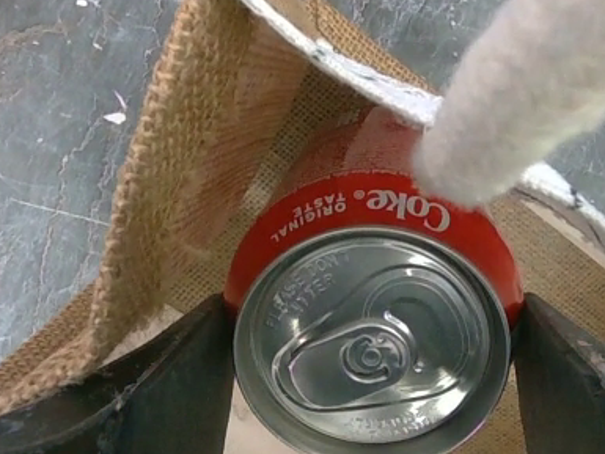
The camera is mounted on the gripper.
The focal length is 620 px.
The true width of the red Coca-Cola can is 0.060 m.
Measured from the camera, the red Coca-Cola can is 0.118 m away.
